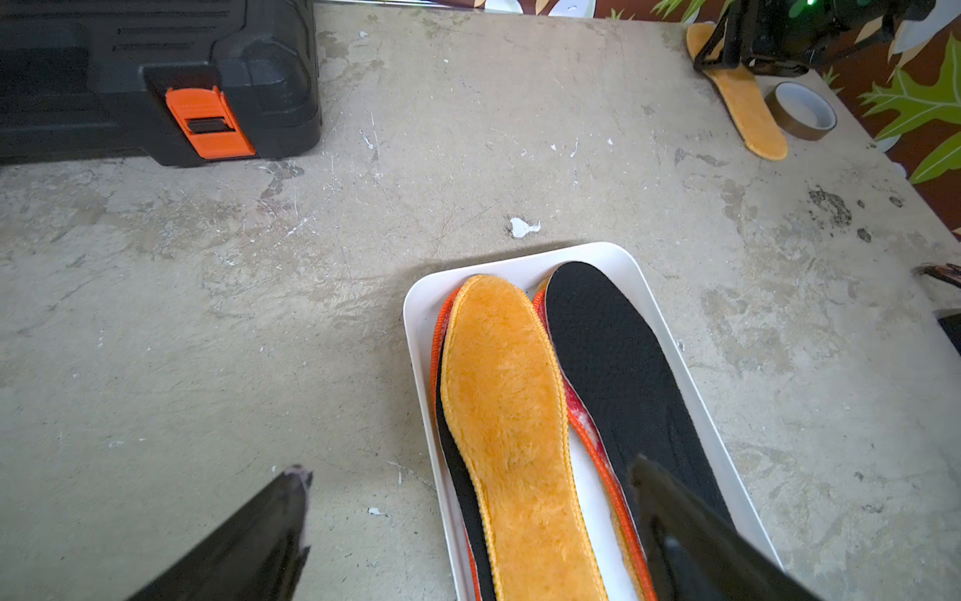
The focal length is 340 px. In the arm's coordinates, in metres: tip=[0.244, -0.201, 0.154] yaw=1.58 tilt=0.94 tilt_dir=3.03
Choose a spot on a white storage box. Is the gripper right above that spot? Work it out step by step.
White storage box: at (418, 333)
Where the gripper would land: (446, 480)
Gap right in the image: about -0.023 m
Gap up in the image: about 0.092 m
Image right, in the arm's axes = (cos(yaw), sin(yaw)) = (cos(1.58), sin(1.58)) = (-0.009, 1.000)
Image up, in the arm's axes = (-sin(yaw), cos(yaw)) = (-1.000, -0.009)
Move = gap right * image right + gap up * image up = -0.023 * (-0.009, 1.000) + 0.092 * (-1.000, -0.009) = (-0.092, -0.024) m
New position = tip + move = (0.244, -0.201) + (-0.092, -0.024) = (0.152, -0.225) m
Length of the move = sqrt((-0.092)^2 + (-0.024)^2) = 0.095 m
Lined up (within 0.02 m)? 0.095 >= 0.02, so no
